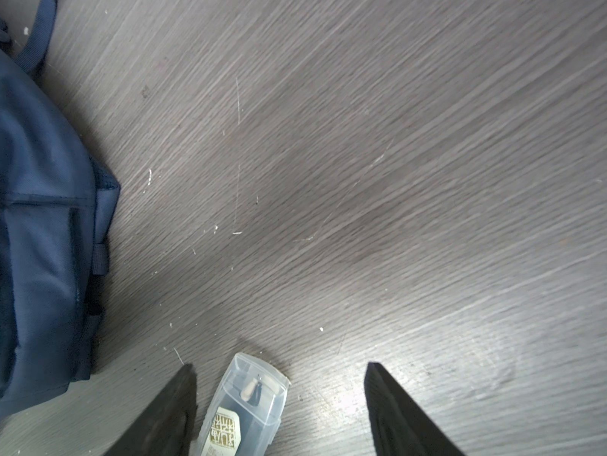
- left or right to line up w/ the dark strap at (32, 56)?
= left
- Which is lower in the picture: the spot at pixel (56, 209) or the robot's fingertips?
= the robot's fingertips
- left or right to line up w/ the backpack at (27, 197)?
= left
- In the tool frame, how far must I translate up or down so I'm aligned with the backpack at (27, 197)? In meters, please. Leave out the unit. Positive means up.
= 0.028
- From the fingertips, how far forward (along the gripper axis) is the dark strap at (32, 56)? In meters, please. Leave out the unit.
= 0.224
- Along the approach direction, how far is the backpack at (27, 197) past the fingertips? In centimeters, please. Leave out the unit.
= 10.3
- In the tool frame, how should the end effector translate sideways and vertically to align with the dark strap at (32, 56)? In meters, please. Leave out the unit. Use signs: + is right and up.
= [-0.250, 0.117]
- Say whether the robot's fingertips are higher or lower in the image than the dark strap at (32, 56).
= lower
